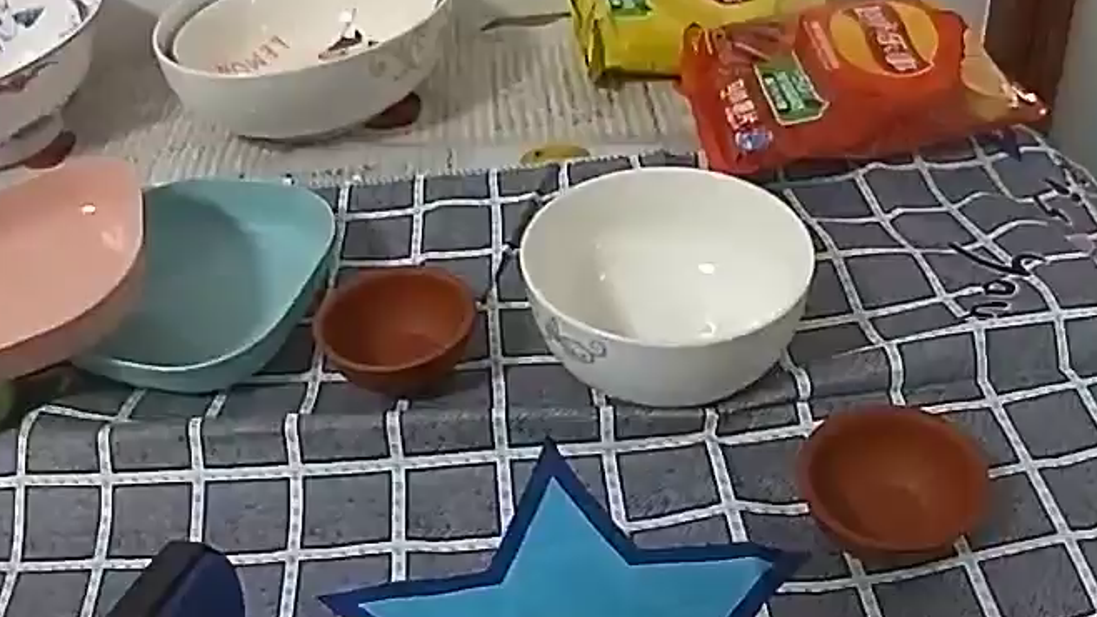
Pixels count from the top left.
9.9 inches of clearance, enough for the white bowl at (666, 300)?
yes
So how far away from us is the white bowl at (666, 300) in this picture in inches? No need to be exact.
18 inches
